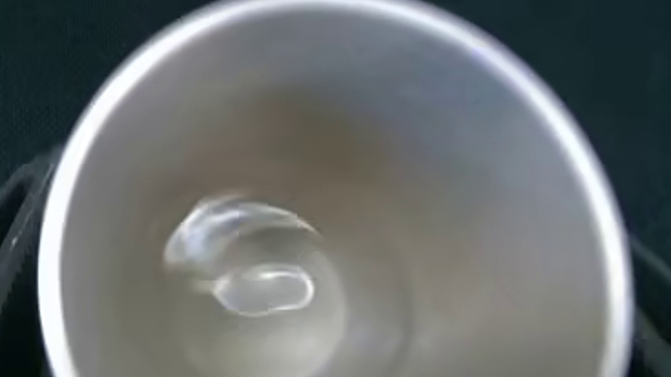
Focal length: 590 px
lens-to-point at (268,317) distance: 13.3 centimeters.
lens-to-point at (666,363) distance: 8.5 centimeters.
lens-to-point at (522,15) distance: 21.6 centimeters.
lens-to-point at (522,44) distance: 21.3 centimeters.
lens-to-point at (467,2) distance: 21.3 centimeters.
